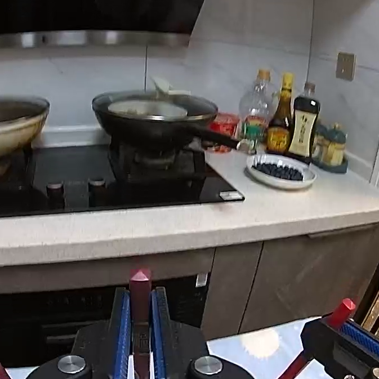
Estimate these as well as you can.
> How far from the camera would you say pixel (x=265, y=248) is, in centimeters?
Its depth is about 76.4 cm.
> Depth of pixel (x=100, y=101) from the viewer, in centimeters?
The camera is 83.6 cm from pixel (x=100, y=101).
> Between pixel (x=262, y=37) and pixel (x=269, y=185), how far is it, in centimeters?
I'd say 60.7 cm.
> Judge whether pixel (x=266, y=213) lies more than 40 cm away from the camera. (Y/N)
Y
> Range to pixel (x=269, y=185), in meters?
Roughly 0.909 m.
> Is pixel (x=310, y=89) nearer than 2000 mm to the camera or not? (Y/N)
Y
